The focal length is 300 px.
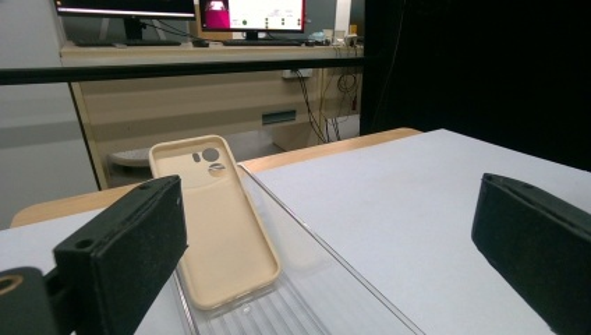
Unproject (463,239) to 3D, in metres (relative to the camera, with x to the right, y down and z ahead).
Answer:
(0.188, 0.081, 0.339)

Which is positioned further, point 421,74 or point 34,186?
point 421,74

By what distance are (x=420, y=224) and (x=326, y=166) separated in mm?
189

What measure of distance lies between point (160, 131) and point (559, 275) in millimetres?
1523

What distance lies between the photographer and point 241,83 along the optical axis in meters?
1.515

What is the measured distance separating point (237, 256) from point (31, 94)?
49.39 inches

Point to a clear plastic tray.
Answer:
(328, 293)

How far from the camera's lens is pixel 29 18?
1002mm

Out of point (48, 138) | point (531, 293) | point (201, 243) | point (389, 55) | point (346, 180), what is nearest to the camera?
point (531, 293)

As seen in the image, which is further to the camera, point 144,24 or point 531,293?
point 144,24

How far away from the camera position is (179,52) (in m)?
1.310

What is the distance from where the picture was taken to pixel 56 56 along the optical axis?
106.9 cm

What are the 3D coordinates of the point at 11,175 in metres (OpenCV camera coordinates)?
(-1.068, 0.029, 1.127)

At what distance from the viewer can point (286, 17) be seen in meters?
1.807

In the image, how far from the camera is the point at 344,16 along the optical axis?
2.640m

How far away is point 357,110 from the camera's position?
2.009 meters

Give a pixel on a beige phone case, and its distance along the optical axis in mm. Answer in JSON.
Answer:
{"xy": [212, 231], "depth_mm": 282}

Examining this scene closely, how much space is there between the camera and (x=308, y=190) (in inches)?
17.23

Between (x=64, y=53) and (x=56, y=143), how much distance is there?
1.116 ft
